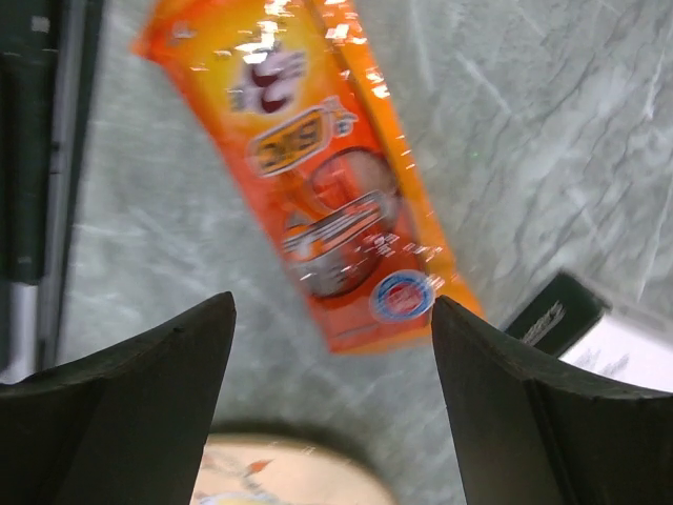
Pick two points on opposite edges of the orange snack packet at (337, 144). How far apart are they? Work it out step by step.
Physical size ≈ 6.6 cm
Edge pixels: (248, 204), (392, 109)
Apparent size = √((392 - 248)² + (204 - 109)²) = 173 px
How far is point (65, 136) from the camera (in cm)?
17.7
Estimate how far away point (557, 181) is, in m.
0.166
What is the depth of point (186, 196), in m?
0.186
